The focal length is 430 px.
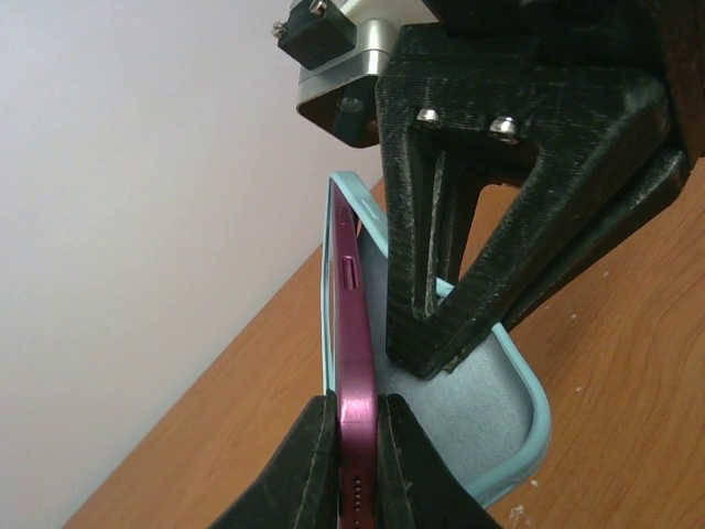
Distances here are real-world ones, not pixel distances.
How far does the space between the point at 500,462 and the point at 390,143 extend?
0.263ft

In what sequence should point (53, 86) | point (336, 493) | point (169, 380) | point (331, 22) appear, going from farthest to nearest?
point (169, 380) > point (53, 86) > point (331, 22) > point (336, 493)

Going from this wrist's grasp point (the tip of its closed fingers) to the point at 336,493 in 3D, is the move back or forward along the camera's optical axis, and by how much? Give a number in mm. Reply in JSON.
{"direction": "back", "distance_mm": 18}

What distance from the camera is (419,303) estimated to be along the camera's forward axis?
0.11 m

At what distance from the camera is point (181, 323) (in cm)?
60.0

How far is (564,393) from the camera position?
0.27m

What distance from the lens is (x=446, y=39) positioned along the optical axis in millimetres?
100

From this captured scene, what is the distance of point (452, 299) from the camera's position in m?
0.10

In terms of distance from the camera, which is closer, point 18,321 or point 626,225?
point 626,225

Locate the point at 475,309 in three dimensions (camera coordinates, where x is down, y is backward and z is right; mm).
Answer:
(10, -98, 29)

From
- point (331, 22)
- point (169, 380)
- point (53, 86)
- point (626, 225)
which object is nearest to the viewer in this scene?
point (626, 225)

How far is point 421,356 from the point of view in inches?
4.27

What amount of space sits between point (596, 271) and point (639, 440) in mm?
133

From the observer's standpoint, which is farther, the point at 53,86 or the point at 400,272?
the point at 53,86

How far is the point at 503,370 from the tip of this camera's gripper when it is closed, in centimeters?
3.7

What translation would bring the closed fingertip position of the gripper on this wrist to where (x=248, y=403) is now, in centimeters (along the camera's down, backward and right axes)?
(12.2, -39.3, -11.5)

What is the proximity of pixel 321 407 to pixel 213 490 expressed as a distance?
40.2 centimetres

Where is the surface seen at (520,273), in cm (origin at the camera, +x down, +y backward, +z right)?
(0.2, -9.2, 3.7)

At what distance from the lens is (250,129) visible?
2.041 ft

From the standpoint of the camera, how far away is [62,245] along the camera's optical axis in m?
0.52

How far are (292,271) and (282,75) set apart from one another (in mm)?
295

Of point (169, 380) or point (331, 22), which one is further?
point (169, 380)

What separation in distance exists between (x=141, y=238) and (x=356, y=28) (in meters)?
0.50

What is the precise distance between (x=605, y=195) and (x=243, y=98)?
1.987 feet

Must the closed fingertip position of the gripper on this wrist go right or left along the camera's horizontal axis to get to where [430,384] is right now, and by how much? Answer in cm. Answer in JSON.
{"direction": "right", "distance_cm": 1.9}

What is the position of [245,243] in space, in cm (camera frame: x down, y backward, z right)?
(-3.3, -63.5, -15.3)

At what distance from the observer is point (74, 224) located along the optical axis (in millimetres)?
522
